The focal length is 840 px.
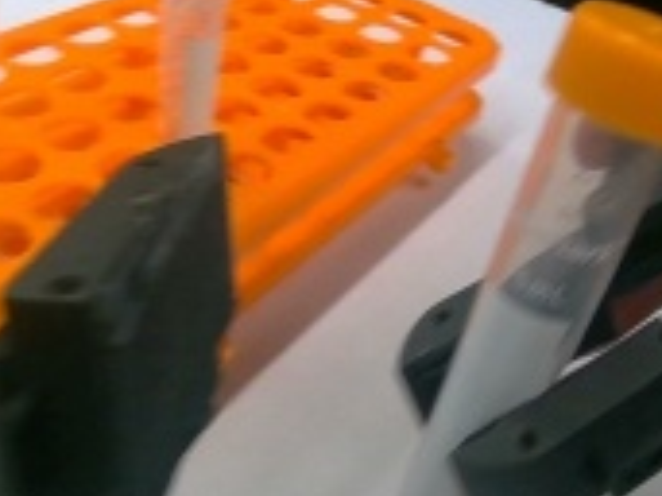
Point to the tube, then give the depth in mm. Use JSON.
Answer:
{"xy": [551, 277], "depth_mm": 109}

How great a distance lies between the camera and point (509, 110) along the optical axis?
1.307 ft

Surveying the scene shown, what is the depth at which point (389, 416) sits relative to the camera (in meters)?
0.253

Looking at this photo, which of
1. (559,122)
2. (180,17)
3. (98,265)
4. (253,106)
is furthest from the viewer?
(253,106)

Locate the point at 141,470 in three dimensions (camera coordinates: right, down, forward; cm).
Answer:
(-1.8, 2.1, 8.6)

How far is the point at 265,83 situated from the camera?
29.4cm

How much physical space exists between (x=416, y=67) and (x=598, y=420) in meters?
0.220

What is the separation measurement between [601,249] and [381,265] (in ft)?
0.645

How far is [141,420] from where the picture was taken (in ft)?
0.276

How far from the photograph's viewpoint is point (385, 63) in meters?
0.315

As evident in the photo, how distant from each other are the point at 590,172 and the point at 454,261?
209mm

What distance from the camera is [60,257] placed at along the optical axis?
0.083m

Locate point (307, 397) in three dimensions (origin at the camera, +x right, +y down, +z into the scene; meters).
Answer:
(-0.006, 0.043, 0.254)

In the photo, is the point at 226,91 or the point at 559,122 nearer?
the point at 559,122

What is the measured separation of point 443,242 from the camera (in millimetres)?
318

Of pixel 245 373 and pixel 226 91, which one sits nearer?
pixel 245 373

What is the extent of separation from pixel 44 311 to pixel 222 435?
0.559 ft

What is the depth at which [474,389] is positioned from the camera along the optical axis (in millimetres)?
121
